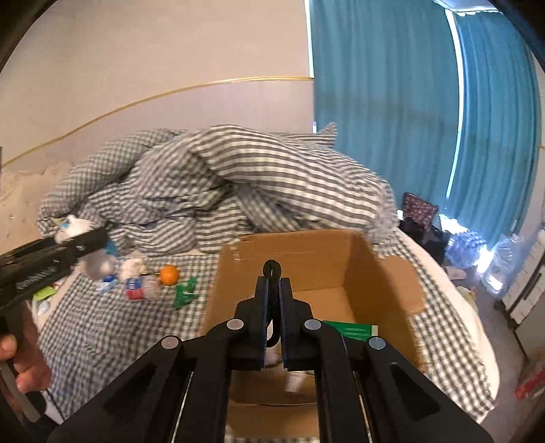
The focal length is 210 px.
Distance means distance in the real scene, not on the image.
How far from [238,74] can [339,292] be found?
4.272ft

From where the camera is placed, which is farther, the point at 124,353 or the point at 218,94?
the point at 218,94

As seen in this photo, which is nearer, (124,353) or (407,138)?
(124,353)

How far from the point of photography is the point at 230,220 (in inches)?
21.54

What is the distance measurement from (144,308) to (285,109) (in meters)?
1.28

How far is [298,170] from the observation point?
1.236 feet

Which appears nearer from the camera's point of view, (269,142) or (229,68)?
(269,142)

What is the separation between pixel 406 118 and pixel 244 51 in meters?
1.31

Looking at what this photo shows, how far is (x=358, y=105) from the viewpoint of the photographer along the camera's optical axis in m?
1.23

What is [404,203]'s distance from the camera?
5.515ft

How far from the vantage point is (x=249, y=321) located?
0.262 feet

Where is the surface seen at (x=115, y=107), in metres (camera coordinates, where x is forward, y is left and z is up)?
(1.003, 1.122, 0.871)

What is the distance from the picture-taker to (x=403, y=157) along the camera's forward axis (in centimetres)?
146.9

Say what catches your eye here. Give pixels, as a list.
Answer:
- black strap (271,269)

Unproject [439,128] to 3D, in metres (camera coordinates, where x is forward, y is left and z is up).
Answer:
(1.289, -1.509, 0.904)

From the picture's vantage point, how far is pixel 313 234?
1.214ft

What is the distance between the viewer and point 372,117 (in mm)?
1279

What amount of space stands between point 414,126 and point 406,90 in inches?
12.61
